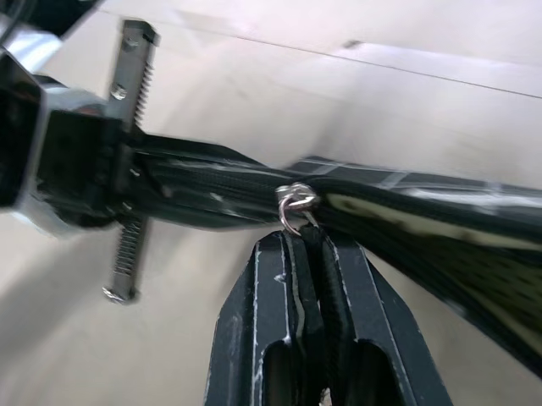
Q: Give the depth of the spot at (478,286) relative to the camera. Roughly is fine.
A: Around 8 cm.
Q: depth of the spot at (138,128)
Roughly is fine.
A: Around 14 cm.
Q: depth check: the spot at (195,30) beyond the spot at (179,171)?
A: Yes.
Q: What is the depth value of the spot at (52,331)? Roughly is fine.
A: Around 23 cm.
Q: Estimate depth: the spot at (95,111). Roughly is fine.
A: Around 15 cm.
Q: I'd like the distance from the camera to the spot at (423,74). Roughly is fine.
A: Around 22 cm.
